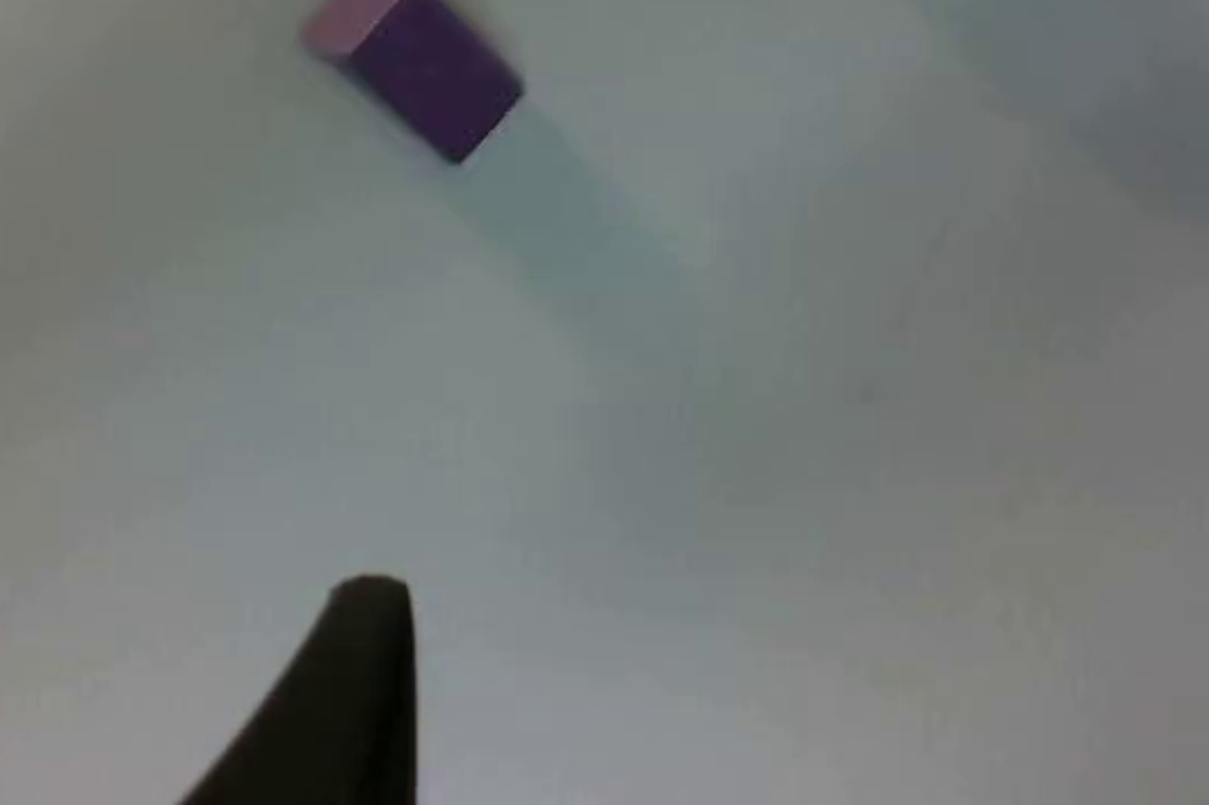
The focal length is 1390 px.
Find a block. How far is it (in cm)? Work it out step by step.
Position in the image: (414, 60)
Edge pixels: (379, 102), (454, 9)
Apparent size = √((454 − 379)² + (102 − 9)²) = 119 px
Actual size ≈ 3.3 cm
Depth = focal length × actual size ÷ apparent size = 1390 × 3.3 ÷ 119 = 38.5 cm
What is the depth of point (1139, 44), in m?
0.35
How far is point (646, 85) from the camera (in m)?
0.37
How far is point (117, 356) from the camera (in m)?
0.37
